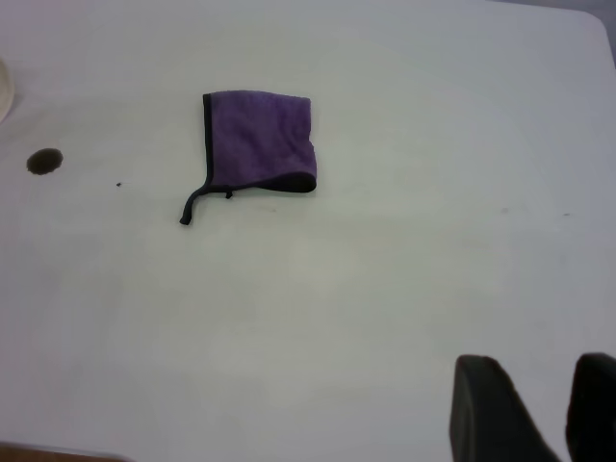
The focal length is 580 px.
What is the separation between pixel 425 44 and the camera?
674 mm

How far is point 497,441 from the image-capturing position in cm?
9.1

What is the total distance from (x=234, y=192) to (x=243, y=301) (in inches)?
4.51

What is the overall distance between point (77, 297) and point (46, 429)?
10.9 centimetres

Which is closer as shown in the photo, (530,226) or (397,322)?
(397,322)

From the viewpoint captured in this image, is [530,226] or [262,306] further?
[530,226]

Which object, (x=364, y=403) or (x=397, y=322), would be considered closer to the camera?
(x=364, y=403)

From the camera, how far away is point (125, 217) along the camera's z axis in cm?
54.6

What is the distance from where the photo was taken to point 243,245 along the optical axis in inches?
21.04

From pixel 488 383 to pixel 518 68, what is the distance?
62.6 centimetres

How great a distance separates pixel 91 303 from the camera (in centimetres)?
50.2

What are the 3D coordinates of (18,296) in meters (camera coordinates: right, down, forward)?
(-0.242, 0.052, 0.503)

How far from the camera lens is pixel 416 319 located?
505 millimetres

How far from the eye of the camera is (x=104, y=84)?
24.65 inches

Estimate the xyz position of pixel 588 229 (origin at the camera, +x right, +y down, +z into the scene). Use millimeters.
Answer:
(269, -6, 556)

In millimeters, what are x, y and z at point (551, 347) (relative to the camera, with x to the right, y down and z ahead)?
(209, 94, 496)

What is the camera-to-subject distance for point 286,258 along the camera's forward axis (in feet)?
1.738

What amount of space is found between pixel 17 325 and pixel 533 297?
44.1 centimetres

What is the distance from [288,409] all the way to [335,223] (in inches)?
6.98

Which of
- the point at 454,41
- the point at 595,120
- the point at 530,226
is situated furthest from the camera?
the point at 454,41

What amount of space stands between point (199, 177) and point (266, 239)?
0.095 m

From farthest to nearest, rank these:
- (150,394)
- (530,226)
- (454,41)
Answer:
(454,41)
(530,226)
(150,394)

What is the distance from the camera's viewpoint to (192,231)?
540mm
